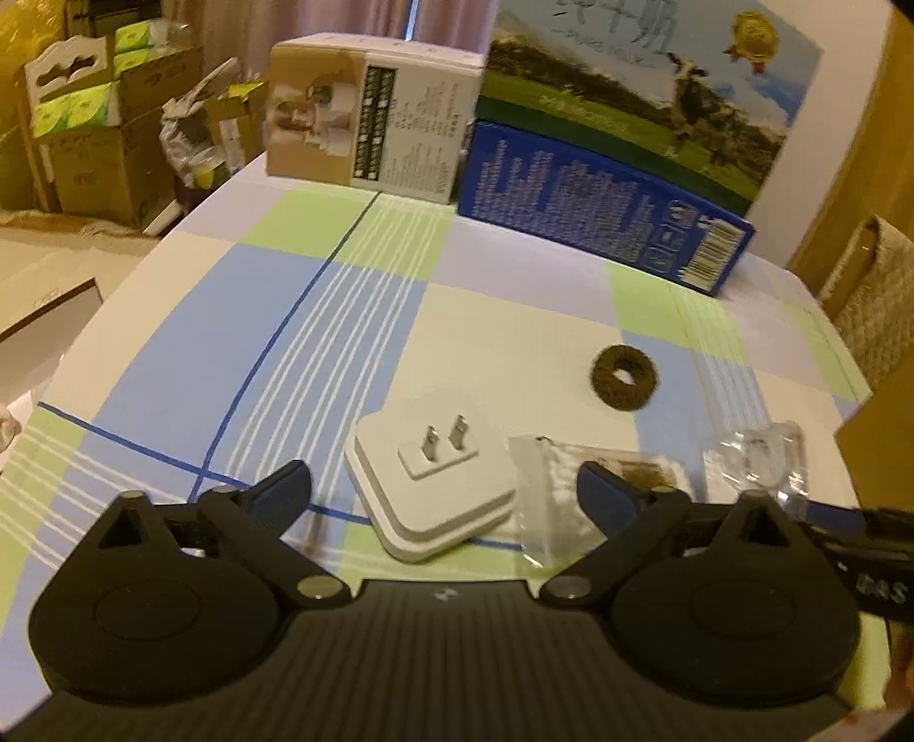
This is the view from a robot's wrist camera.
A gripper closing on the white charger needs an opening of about 2.5 inches.
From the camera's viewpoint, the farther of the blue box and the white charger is the blue box.
